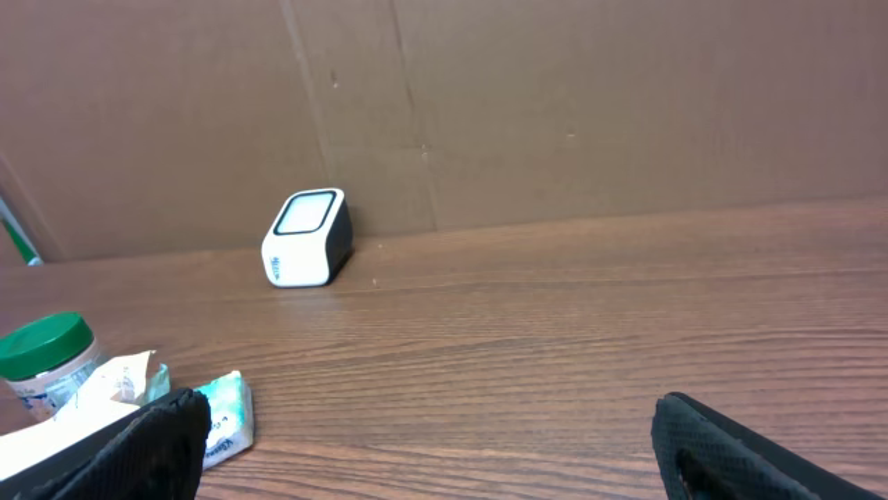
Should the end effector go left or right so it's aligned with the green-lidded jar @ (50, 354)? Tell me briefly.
In the photo, the green-lidded jar @ (50, 354) is found to the left of the gripper.

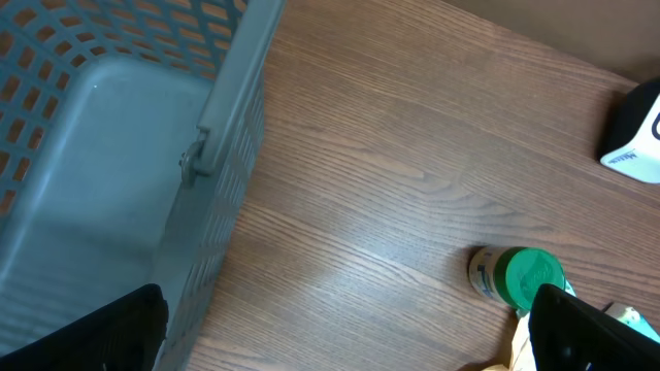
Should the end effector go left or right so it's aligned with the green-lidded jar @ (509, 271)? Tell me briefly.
In the photo, the green-lidded jar @ (509, 271) is found to the right of the gripper.

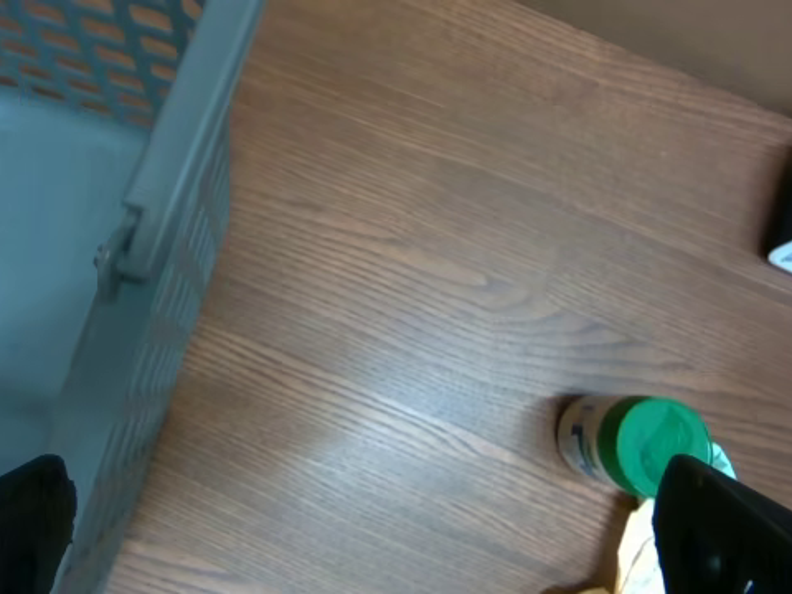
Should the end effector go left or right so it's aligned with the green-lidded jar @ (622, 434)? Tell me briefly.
In the photo, the green-lidded jar @ (622, 434) is found to the right of the gripper.

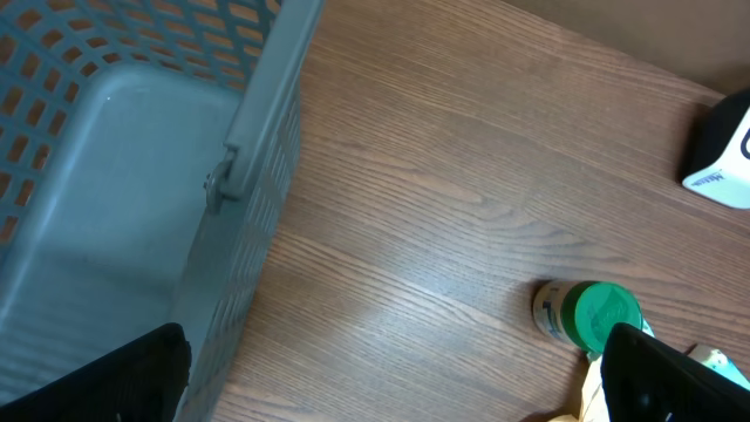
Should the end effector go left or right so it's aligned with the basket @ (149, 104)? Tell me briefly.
In the photo, the basket @ (149, 104) is found to the left of the gripper.

